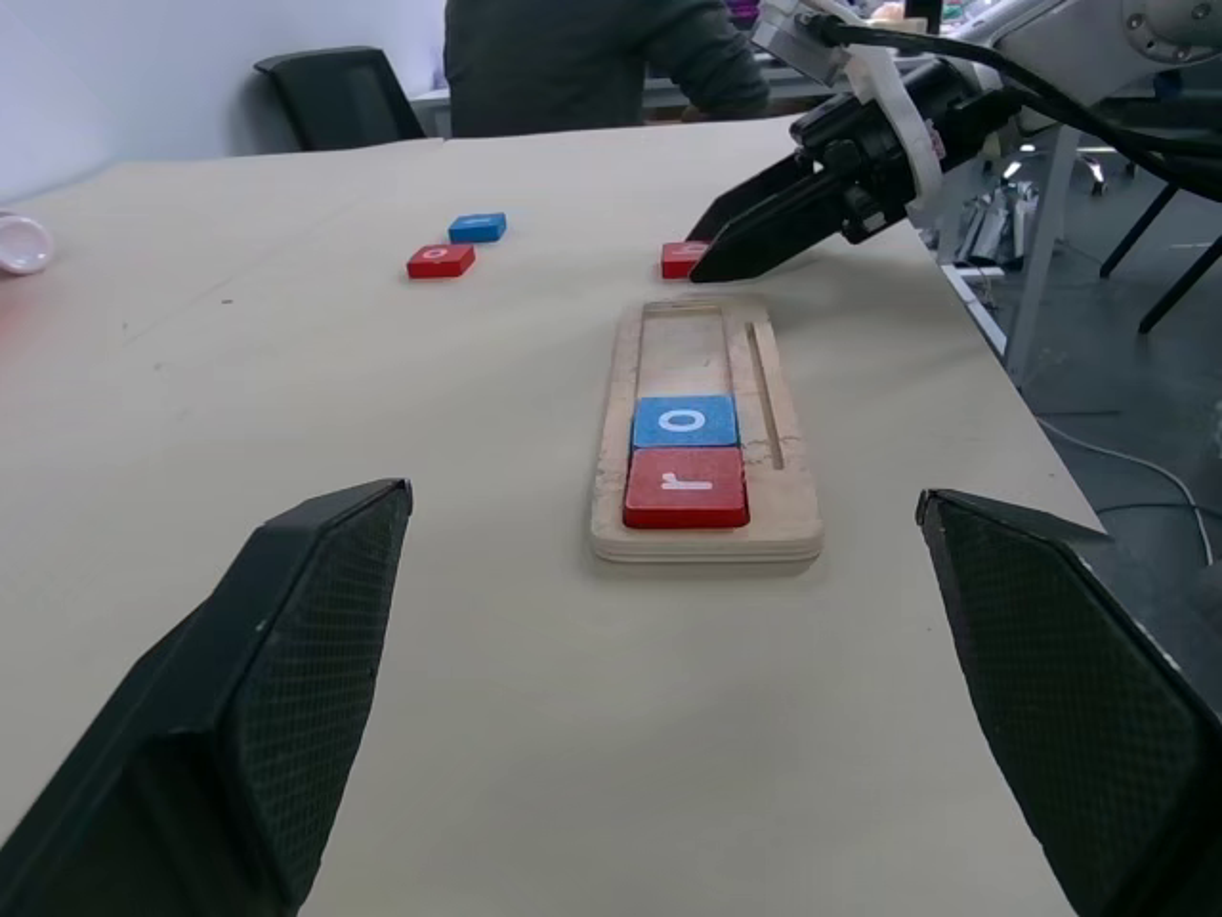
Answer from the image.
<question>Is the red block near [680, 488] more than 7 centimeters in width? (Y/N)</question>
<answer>N</answer>
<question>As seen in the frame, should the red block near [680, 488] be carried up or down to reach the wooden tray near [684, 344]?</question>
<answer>up</answer>
